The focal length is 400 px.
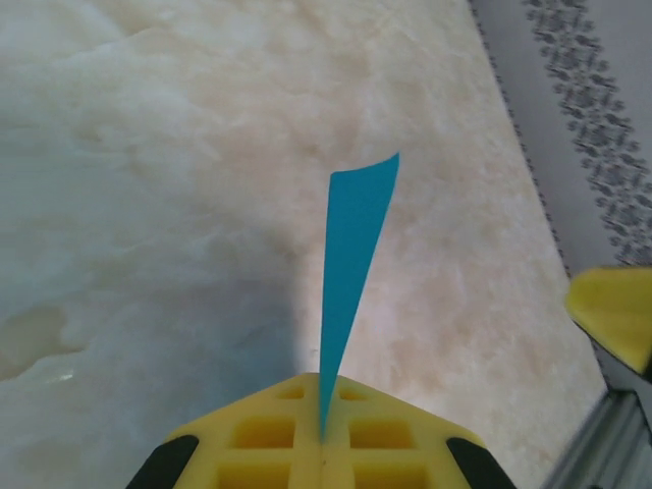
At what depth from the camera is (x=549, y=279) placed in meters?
0.508

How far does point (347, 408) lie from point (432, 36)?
505mm

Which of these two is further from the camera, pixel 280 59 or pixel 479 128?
pixel 479 128

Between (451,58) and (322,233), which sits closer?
(322,233)

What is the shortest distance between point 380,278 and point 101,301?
0.200 metres

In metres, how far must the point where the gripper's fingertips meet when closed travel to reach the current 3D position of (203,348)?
0.147

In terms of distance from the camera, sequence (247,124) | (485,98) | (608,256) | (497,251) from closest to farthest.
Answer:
1. (247,124)
2. (497,251)
3. (485,98)
4. (608,256)

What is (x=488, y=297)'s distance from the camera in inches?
16.18

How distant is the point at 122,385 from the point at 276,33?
27.6cm

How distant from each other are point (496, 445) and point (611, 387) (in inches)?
12.22

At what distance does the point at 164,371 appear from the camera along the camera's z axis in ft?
0.683

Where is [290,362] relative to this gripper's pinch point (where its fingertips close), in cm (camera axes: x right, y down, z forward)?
(-1.9, 3.8, 16.1)

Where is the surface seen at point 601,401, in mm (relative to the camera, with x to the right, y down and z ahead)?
(367, 200, 516)

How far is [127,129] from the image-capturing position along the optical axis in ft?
0.744

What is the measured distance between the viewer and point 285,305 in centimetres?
26.3

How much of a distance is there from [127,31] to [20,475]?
0.238 meters

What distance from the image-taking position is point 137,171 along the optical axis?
0.735 ft

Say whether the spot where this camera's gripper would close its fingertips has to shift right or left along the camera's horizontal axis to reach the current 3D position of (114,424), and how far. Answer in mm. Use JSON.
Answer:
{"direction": "left", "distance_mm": 98}

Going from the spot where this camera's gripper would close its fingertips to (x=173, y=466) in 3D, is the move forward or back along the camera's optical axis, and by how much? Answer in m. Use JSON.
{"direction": "back", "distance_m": 0.038}

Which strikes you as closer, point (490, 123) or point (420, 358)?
point (420, 358)

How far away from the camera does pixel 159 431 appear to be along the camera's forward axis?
0.655 feet

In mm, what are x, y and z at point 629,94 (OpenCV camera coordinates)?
(411, -204, 527)

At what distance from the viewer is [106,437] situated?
0.609 ft

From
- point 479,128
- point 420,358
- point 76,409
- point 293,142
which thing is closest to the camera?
point 76,409

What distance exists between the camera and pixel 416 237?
0.363 m

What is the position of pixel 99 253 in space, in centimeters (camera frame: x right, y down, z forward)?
(-11.2, 0.3, 20.3)

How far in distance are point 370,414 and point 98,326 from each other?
171mm
